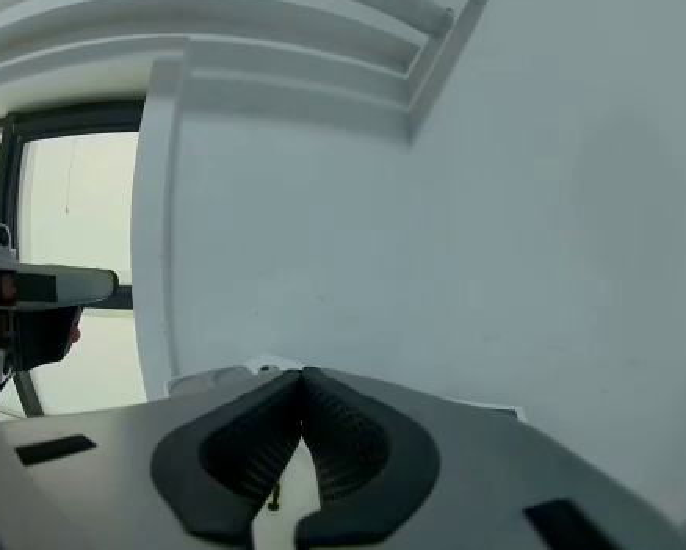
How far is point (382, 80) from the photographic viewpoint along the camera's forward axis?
2.784 feet

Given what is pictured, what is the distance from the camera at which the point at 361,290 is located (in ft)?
3.037

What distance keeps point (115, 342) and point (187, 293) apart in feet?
1.989

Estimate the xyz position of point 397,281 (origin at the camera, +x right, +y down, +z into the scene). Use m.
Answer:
(0.225, 0.027, 0.990)

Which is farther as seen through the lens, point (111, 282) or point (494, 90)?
point (494, 90)

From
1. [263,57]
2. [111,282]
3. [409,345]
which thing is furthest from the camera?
[409,345]

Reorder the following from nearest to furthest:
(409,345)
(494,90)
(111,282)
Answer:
(111,282) → (494,90) → (409,345)

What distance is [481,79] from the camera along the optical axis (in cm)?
56.9

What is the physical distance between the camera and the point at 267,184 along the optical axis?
725mm

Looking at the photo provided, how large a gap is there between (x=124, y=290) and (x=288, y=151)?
35.06 inches

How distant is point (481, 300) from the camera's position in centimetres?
69.2

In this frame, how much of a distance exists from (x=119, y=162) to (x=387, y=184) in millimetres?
1155

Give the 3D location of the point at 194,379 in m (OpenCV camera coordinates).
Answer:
(-0.319, 0.241, 0.444)

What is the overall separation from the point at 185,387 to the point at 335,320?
0.575m

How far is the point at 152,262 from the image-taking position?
0.579m

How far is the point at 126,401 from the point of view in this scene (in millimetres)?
833

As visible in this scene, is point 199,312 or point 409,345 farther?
point 409,345

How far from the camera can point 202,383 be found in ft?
1.447

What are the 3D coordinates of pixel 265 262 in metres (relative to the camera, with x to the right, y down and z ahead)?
(-0.259, -0.040, 0.762)

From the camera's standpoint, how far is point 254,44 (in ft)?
2.002

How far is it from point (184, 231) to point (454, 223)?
893 millimetres

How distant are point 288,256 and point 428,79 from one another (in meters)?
0.913

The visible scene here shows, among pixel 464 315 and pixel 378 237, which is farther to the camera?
pixel 378 237
